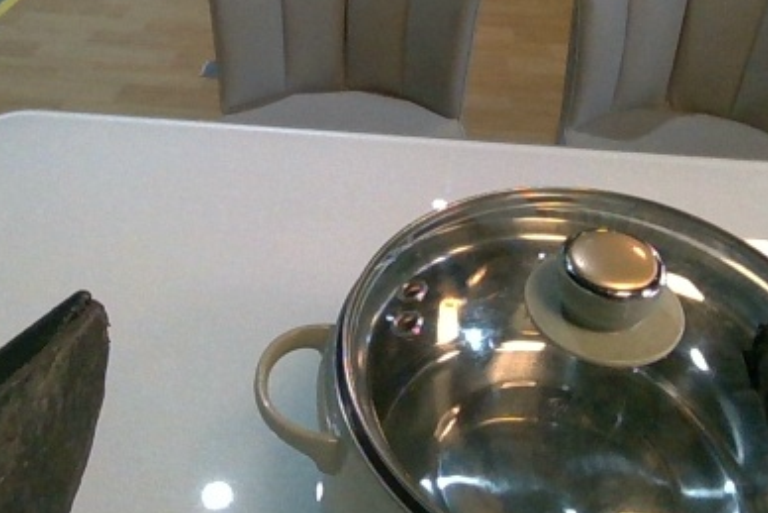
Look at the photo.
estimated width of the lid knob - 6 cm
distance from camera to the lid knob - 32 cm
